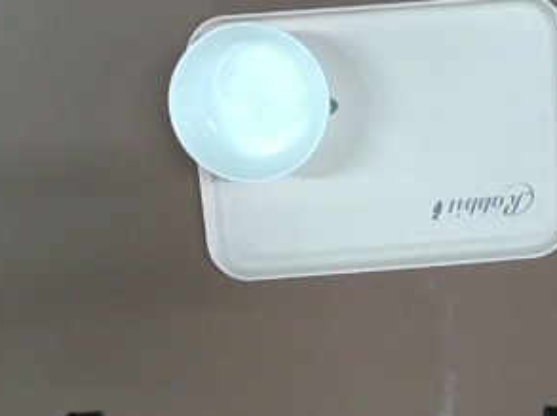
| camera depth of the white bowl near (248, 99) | 58 cm. |
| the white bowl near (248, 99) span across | 12 cm. |
